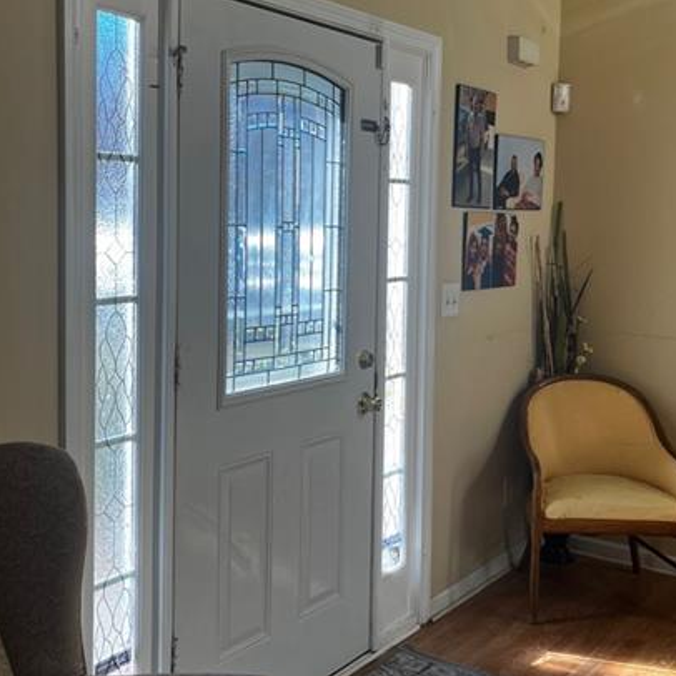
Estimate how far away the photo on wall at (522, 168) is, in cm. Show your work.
Edges: (520, 136), (517, 211)
Physical size ~ 31.9 cm
Size in pixels = sqrt((520 - 517)**2 + (211 - 136)**2) = 75 px
Focal length ~ 930 px
Distance = focal length * physical size / size in pixels = 930 * 31.9 / 75 = 395.6 cm
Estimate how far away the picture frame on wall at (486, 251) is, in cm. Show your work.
Edges: (489, 212), (489, 290)
Physical size ~ 31.3 cm
Size in pixels = 290 - 212 = 78 px
Distance = focal length * physical size / size in pixels = 930 * 31.3 / 78 = 373.2 cm
